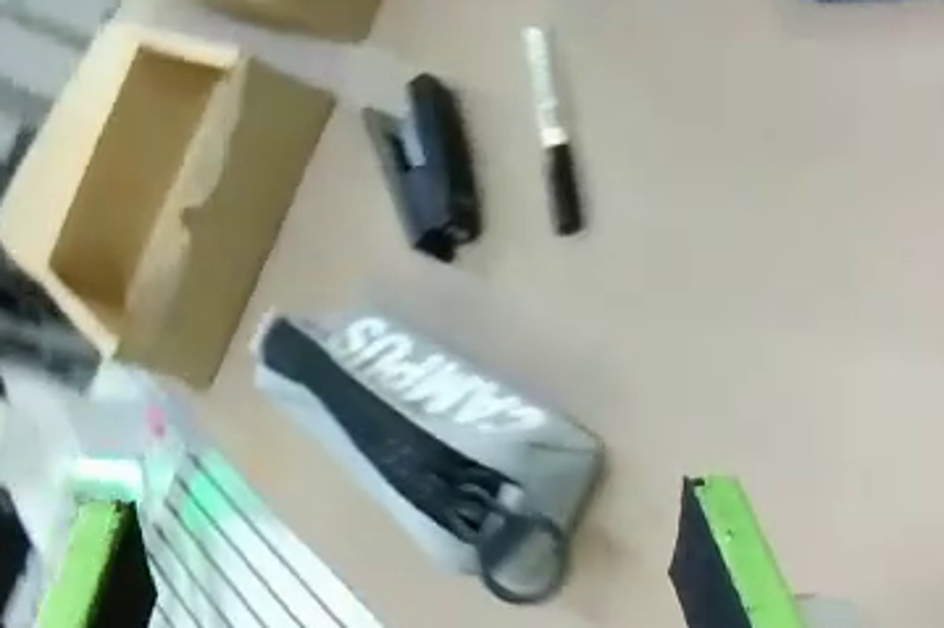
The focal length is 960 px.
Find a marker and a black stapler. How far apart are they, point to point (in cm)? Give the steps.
Marker: at (537, 40), depth ≈ 55.4 cm
Black stapler: at (419, 151), depth ≈ 56.8 cm
Offset across the image ≈ 9.6 cm
Depth offset = 56.8 - 55.4 = 1.4 cm
Straight-line distance = √(offset across the image² + depth offset²) = √(9.6² + 1.4²) = 9.7 cm
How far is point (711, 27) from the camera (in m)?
0.465
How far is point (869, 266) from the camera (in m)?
0.370
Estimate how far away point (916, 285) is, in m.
0.350
